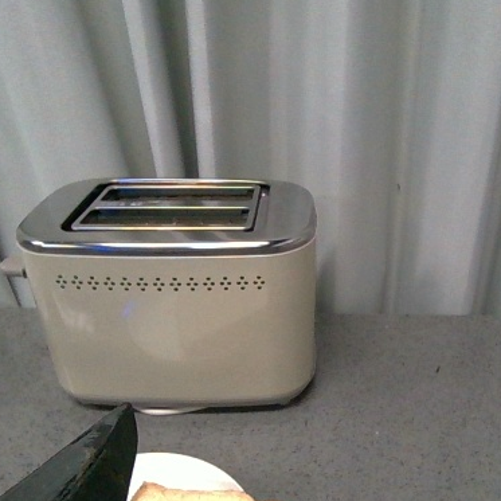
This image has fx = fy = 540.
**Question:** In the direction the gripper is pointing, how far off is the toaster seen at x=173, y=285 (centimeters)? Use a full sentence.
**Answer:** In the pointing direction, the distance still to close between the jaws and the toaster seen at x=173, y=285 is 29.6 cm.

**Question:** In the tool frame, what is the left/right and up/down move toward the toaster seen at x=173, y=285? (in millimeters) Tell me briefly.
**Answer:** You'd move 110 mm left and 134 mm down.

